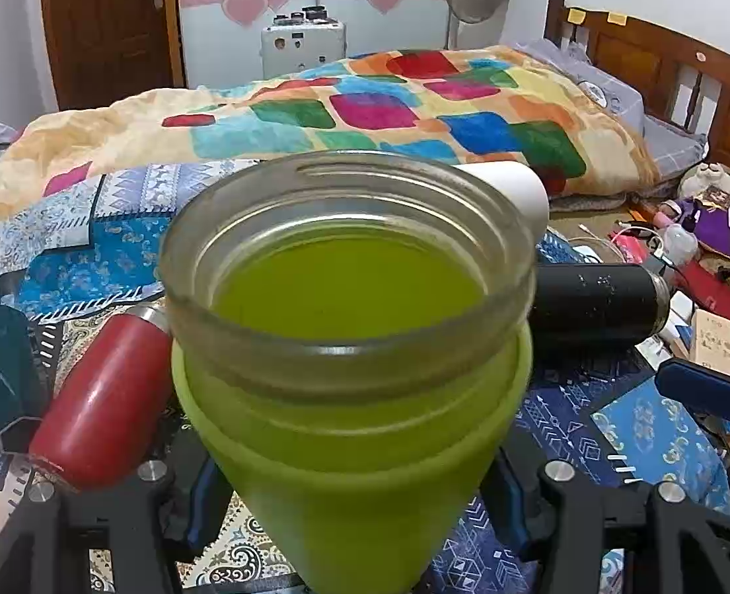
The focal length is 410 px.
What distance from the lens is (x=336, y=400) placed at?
43 mm

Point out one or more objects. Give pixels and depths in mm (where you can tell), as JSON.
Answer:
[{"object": "red flask", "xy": [99, 397], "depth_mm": 172}, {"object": "dark teal cup", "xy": [4, 364]}]

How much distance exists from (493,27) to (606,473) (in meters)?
2.127

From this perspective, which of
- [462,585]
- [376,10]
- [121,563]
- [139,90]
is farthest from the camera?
[139,90]

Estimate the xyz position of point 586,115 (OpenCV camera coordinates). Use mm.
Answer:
(567, -456, 846)

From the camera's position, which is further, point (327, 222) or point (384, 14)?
point (384, 14)

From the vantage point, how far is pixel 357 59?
0.987m

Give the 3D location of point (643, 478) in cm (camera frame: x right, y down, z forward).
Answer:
(17.2, 11.3, 18.8)

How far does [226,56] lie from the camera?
66.25 inches

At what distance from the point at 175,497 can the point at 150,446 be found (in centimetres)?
17.1

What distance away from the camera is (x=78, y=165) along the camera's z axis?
1.670ft

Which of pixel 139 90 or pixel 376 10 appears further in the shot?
pixel 139 90

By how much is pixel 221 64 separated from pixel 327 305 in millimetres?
2111

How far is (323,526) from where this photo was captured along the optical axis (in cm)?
6.0

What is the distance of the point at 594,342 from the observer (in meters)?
0.240

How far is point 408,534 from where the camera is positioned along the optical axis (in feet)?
0.224

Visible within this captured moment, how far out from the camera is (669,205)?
79.4 centimetres

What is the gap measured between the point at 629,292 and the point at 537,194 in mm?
115
